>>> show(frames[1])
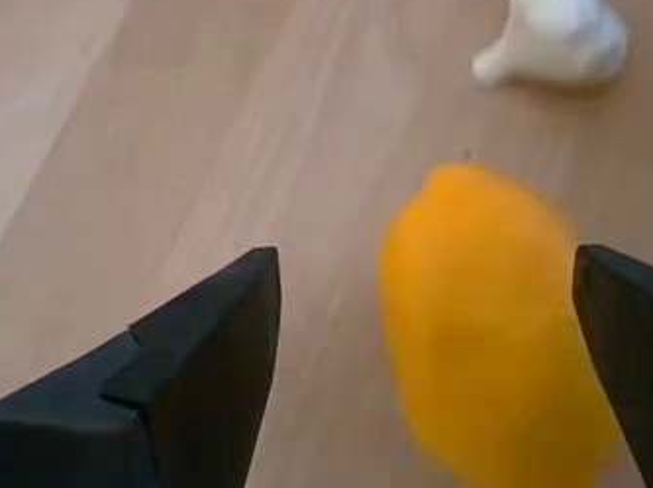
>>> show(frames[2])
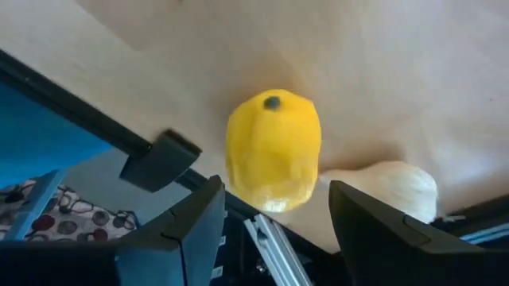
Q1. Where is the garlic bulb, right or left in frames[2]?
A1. Right.

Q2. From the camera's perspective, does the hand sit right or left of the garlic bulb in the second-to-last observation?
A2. Left.

